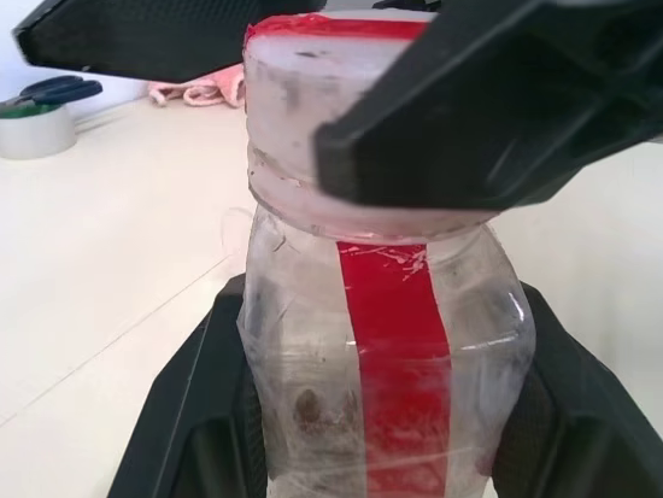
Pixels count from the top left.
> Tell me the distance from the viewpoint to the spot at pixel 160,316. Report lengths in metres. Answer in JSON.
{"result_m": 0.297}
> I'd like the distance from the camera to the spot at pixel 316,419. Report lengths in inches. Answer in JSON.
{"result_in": 2.5}
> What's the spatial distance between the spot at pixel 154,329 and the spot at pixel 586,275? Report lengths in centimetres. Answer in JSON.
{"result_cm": 28.7}
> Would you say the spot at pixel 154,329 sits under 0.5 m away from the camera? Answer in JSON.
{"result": true}
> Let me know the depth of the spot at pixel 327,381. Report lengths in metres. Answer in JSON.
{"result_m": 0.061}
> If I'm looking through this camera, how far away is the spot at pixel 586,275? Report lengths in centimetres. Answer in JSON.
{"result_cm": 32.9}
